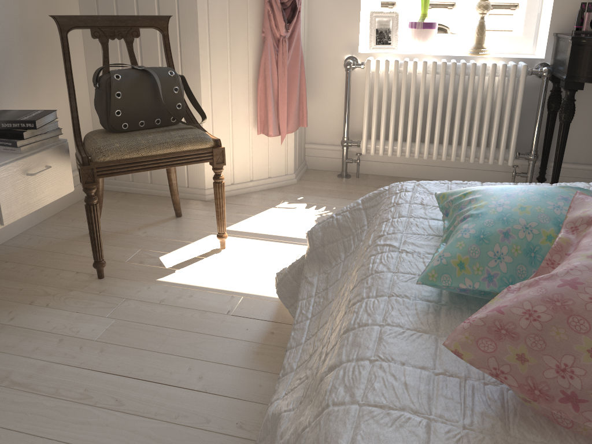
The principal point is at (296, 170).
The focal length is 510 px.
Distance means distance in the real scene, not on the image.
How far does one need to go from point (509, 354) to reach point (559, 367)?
5cm

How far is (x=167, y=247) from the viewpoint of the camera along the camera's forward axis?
2064 mm

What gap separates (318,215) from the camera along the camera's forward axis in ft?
7.86

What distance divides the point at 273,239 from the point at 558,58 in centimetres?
161

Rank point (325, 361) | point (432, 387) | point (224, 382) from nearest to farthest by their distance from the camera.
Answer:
point (432, 387) → point (325, 361) → point (224, 382)

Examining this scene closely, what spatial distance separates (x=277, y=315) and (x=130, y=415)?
0.54 metres

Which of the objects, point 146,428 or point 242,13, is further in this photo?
point 242,13

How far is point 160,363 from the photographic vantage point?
4.58ft

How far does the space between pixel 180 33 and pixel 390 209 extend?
1566 mm

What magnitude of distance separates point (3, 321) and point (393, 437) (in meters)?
1.46

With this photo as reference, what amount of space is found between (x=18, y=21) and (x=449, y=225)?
1.96 meters

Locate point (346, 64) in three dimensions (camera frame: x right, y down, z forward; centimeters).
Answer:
(27, -57, 273)

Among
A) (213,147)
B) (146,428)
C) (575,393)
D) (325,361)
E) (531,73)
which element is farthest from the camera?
(531,73)

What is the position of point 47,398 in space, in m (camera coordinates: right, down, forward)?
(-0.62, 0.57, 1.27)

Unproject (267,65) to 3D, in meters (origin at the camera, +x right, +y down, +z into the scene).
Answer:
(-0.14, -0.51, 2.46)

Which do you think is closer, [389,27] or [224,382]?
[224,382]

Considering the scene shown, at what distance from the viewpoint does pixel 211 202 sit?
254 cm

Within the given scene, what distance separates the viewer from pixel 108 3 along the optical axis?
7.84 feet

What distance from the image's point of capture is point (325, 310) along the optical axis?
112cm

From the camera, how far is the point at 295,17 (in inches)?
98.5

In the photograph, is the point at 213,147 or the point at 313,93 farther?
the point at 313,93

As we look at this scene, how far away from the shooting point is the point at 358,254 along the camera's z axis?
114cm

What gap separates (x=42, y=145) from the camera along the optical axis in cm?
183
